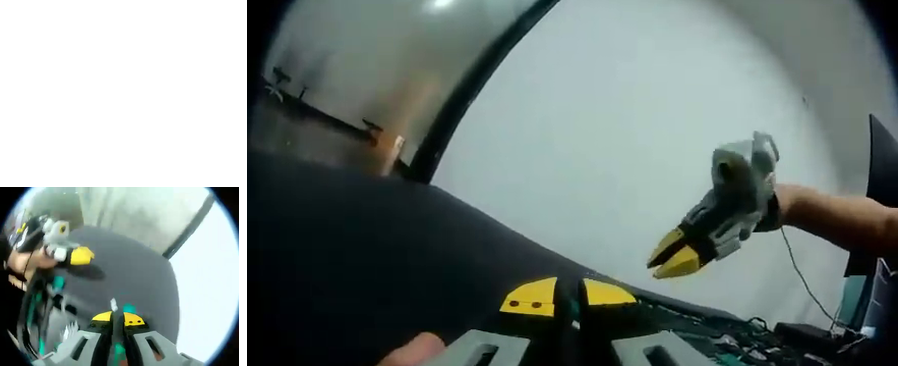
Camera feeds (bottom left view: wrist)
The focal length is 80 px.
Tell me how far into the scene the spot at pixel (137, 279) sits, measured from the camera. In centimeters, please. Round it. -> 30 centimeters
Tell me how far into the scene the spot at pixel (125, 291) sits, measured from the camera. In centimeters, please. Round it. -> 26 centimeters
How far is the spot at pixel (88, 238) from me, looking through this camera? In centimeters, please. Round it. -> 36 centimeters
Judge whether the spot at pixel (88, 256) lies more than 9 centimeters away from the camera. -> yes
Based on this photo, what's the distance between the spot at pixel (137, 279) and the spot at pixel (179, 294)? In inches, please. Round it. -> 12 inches
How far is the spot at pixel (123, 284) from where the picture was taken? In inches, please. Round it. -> 11 inches
